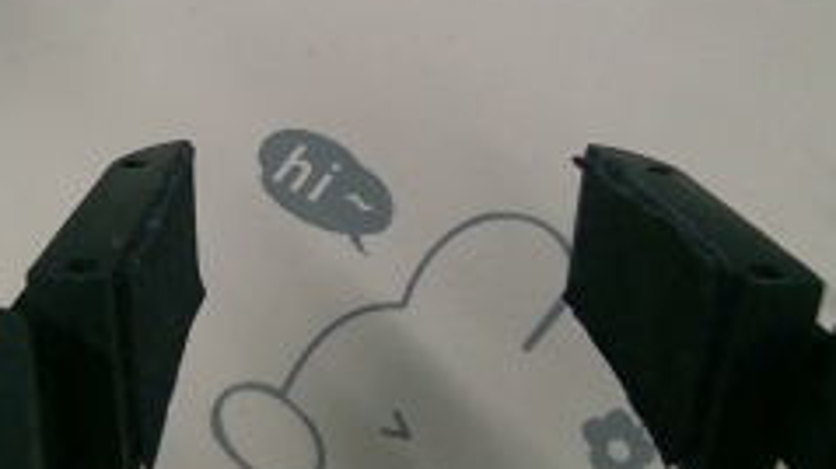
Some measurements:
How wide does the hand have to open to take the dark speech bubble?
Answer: ~1.7 centimetres.
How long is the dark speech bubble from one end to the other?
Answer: ~3.3 centimetres.
